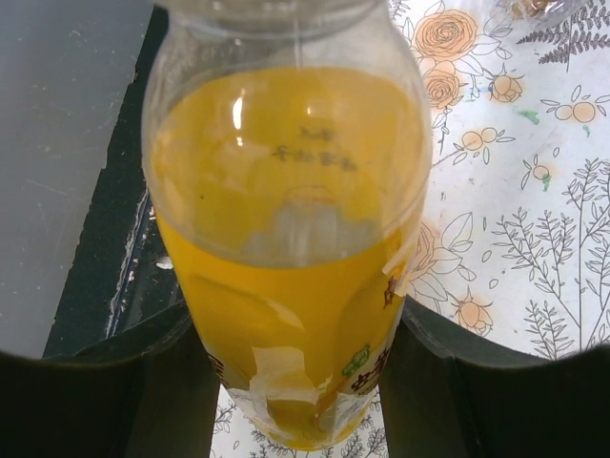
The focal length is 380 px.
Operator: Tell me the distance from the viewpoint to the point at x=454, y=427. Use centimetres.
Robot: It's roughly 6.5 cm from the lens.
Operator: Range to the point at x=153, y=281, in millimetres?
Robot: The depth is 274 mm.
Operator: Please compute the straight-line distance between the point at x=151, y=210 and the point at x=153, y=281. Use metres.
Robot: Close to 0.056 m.
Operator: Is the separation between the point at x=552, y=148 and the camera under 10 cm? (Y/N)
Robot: N
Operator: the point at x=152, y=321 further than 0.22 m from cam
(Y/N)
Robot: N
